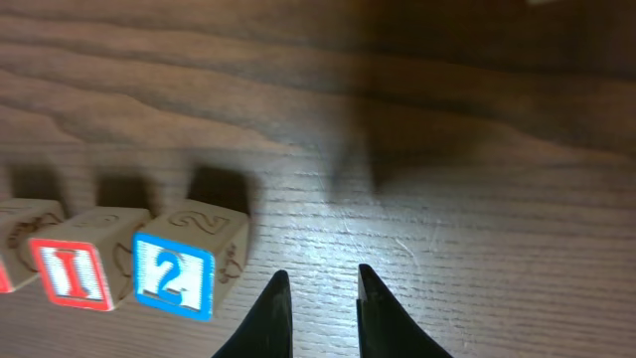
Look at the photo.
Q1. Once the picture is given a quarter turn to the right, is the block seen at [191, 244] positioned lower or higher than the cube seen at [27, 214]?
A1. Lower

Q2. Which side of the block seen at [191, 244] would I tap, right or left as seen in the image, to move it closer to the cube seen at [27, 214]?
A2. Right

